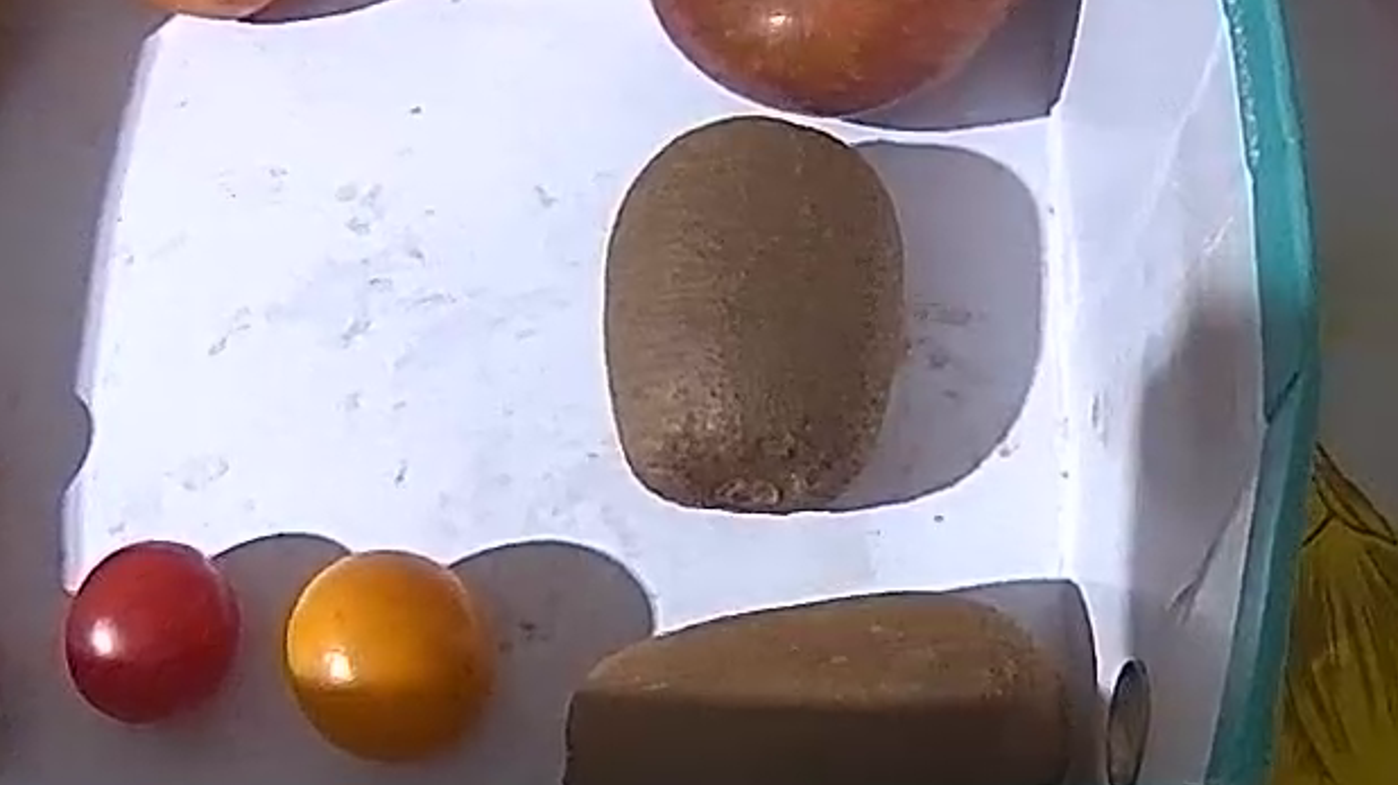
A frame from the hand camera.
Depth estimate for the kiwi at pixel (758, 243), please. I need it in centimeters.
Approximately 25.6 cm.
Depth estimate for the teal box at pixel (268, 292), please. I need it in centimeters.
Approximately 28.5 cm.
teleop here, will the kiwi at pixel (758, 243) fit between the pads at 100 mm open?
Yes.
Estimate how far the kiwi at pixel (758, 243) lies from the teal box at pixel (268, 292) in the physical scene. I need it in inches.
Approximately 3.8 in.
